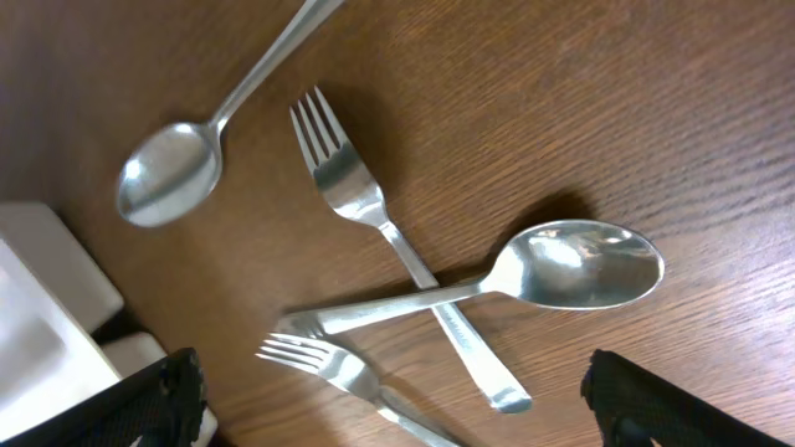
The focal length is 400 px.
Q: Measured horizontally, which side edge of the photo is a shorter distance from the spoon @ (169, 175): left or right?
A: left
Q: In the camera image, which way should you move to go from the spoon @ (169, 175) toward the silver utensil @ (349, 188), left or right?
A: right
